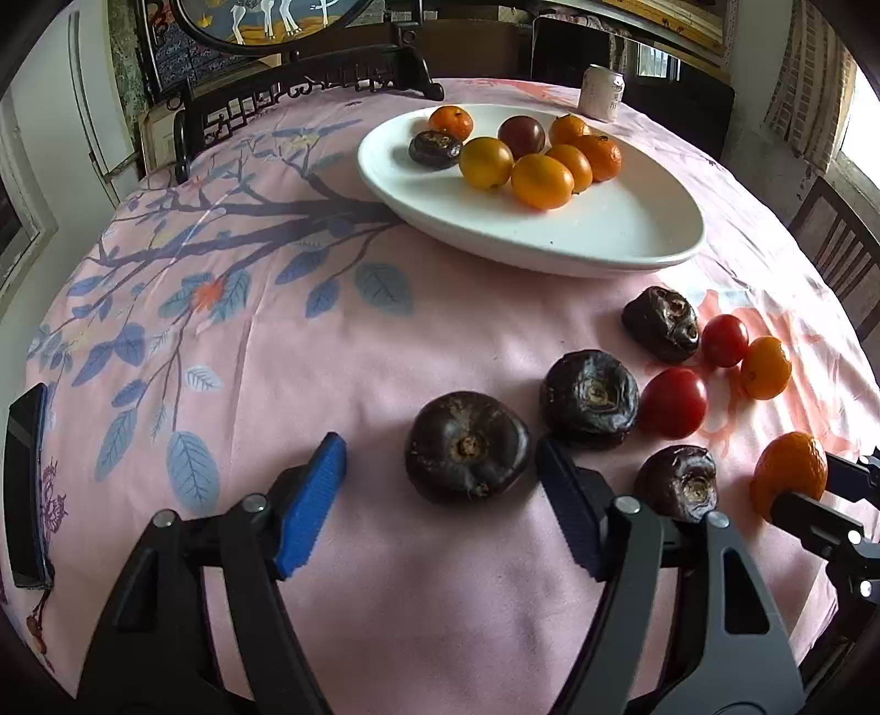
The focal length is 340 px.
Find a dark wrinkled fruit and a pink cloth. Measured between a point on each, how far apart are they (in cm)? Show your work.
Dark wrinkled fruit: at (468, 443), depth ≈ 10.4 cm
Pink cloth: at (276, 311), depth ≈ 16.0 cm
Difference across the image ≈ 10.6 cm
Depth difference = 16.0 − 10.4 = 5.6 cm
Distance = √(difference across the image² + depth difference²) = √(10.6² + 5.6²) = 12.0 cm
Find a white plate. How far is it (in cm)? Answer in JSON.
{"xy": [639, 219], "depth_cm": 20.9}
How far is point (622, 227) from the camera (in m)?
0.200
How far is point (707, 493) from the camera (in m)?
0.090
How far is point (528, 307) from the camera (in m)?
0.163
